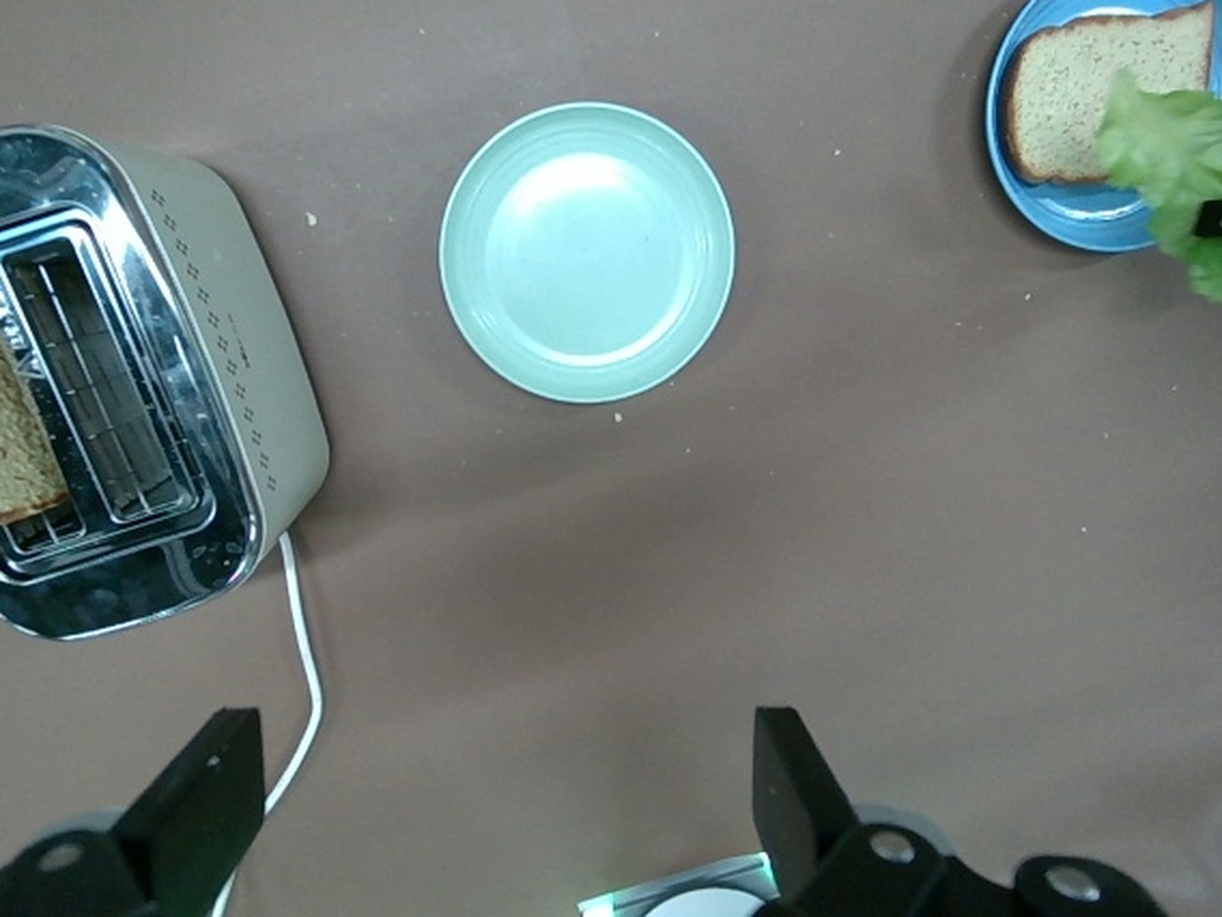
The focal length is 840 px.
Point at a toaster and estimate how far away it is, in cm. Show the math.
Pixel: (110, 255)
Edge pixels: (6, 129), (186, 606)
Apparent size = sqrt((186 - 6)**2 + (606 - 129)**2) = 510 px
Actual size ~ 24.4 cm
Distance = focal length * actual size / apparent size = 840 * 24.4 / 510 = 40.2 cm
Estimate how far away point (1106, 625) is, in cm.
66.2
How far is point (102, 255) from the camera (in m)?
0.392
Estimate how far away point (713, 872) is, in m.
0.686
